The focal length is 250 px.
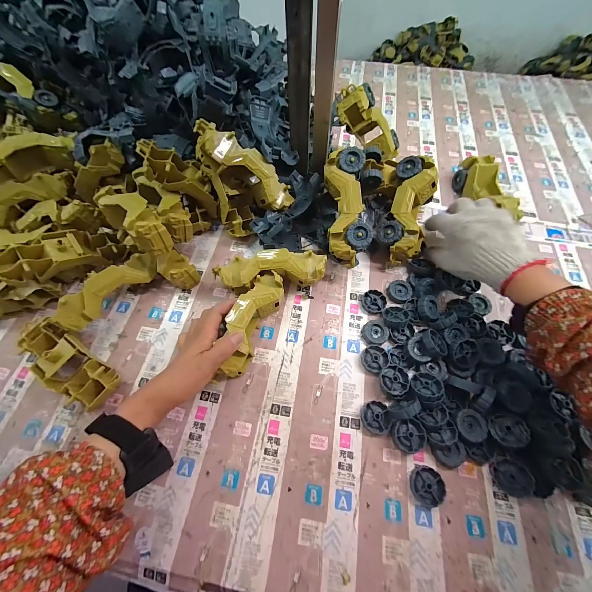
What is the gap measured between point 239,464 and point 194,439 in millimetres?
70

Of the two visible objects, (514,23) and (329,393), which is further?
(514,23)

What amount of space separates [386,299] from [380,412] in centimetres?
17.3

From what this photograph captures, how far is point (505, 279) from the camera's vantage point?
310 mm

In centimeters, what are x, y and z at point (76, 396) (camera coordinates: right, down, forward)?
(-28.5, 13.0, 32.7)

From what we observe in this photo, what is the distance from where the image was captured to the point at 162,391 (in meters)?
0.29

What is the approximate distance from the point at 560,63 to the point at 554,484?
1.90 m

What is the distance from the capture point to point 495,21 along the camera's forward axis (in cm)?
125.4

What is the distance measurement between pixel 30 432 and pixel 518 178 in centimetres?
98.0

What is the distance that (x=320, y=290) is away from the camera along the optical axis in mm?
427

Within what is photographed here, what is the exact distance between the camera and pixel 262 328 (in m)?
0.40

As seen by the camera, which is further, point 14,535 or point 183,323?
point 183,323

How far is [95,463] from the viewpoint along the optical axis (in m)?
0.22

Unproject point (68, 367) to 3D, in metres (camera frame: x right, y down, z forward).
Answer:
(-0.345, 0.108, 0.382)

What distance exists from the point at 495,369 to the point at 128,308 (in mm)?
571

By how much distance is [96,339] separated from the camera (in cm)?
40.5

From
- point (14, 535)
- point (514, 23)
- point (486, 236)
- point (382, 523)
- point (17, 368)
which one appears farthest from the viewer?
point (514, 23)

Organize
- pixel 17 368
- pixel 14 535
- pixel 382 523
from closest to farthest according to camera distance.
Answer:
pixel 14 535 < pixel 382 523 < pixel 17 368

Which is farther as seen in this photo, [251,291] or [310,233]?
[310,233]

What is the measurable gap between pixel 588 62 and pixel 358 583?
2.08 meters

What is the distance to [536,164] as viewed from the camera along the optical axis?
564 mm

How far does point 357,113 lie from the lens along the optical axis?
0.44 meters

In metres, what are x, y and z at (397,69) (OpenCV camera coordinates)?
(0.296, -0.660, 0.734)
